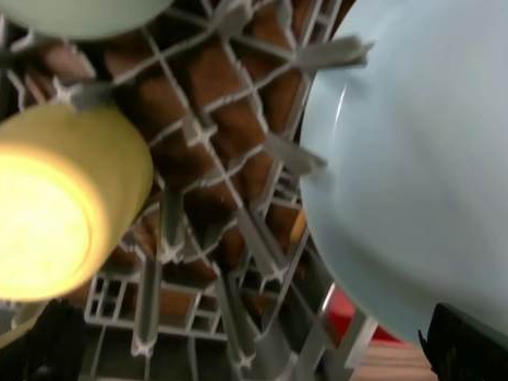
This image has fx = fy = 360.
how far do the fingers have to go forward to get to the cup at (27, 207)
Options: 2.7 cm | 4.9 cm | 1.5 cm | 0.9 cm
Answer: 2.7 cm
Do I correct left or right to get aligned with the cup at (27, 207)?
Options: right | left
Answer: left
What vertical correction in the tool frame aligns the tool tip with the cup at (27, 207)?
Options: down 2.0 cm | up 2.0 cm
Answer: up 2.0 cm
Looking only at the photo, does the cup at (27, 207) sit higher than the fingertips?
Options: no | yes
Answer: yes
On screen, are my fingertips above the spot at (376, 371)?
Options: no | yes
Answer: yes
